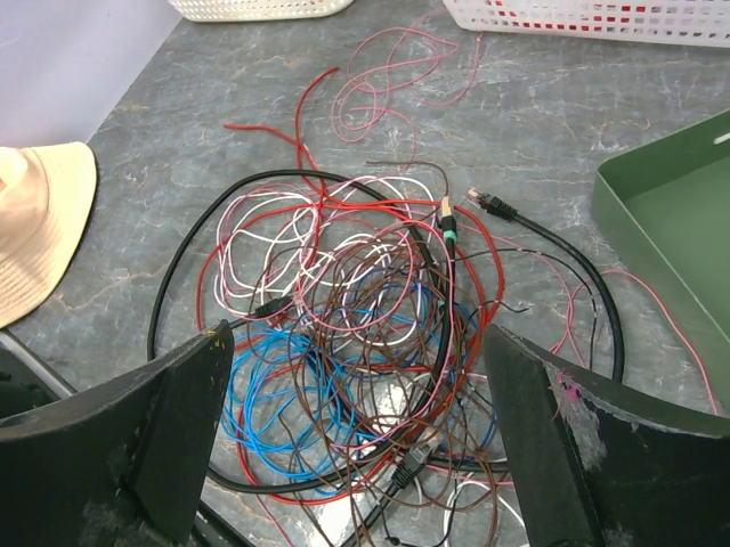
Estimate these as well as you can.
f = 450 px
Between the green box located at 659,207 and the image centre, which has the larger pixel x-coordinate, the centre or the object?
The object
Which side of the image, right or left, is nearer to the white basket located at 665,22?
Right
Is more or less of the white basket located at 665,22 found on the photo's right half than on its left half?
More
